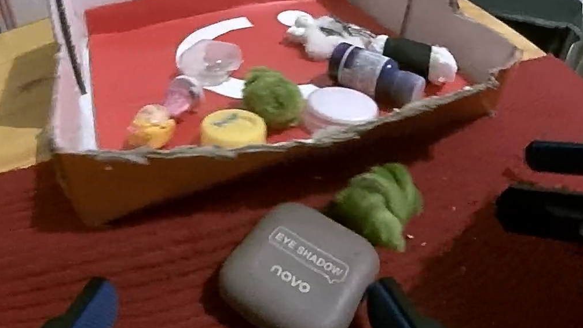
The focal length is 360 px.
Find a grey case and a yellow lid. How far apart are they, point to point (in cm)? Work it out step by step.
Grey case: at (299, 275), depth: about 11.5 cm
Yellow lid: at (231, 129), depth: about 15.9 cm
Offset across the image: about 5.9 cm
Depth offset = 15.9 - 11.5 = 4.4 cm
Straight-line distance = sqrt(offset across the image^2 + depth offset^2) = sqrt(5.9^2 + 4.4^2) = 7.4 cm
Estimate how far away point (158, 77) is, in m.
0.228
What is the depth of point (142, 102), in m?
0.209
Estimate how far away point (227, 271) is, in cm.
12.0
